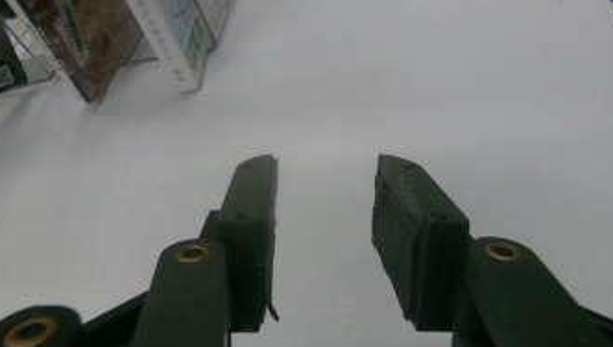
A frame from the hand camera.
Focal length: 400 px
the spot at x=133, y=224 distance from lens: 22.2 cm.
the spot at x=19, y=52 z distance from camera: 38.1 cm.
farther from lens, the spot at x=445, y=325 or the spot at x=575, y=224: The spot at x=575, y=224.
